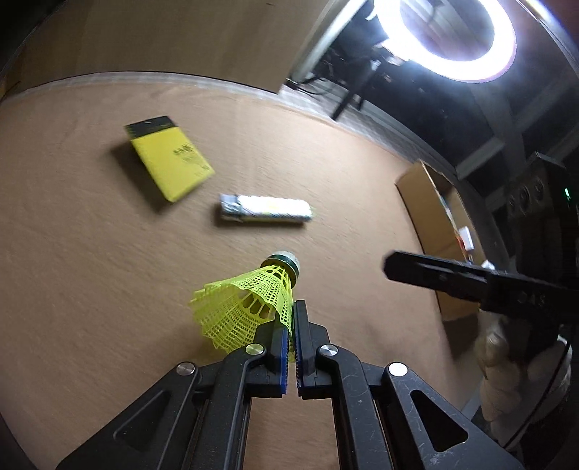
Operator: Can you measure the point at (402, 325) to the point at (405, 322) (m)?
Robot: 0.007 m
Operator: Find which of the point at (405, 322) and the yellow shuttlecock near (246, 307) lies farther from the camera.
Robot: the point at (405, 322)
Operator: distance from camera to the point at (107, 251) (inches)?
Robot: 4.5 in
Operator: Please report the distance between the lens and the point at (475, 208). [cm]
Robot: 77.2 cm
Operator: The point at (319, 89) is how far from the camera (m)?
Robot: 0.402 m
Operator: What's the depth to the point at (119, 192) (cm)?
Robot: 13.2 cm
